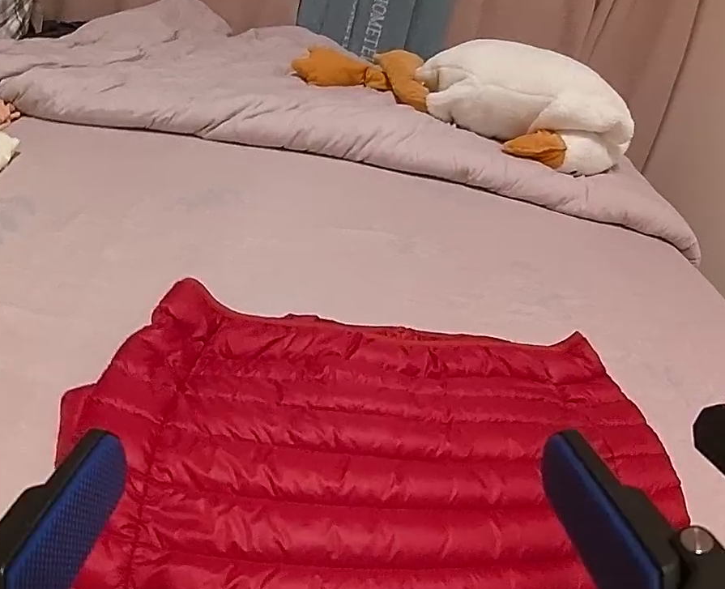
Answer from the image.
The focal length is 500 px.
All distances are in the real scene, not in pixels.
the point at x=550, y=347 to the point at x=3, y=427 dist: 46.3cm
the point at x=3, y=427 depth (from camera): 29.1cm
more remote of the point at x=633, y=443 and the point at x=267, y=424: the point at x=633, y=443
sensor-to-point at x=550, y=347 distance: 43.4cm
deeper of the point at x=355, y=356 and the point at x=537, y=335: the point at x=537, y=335
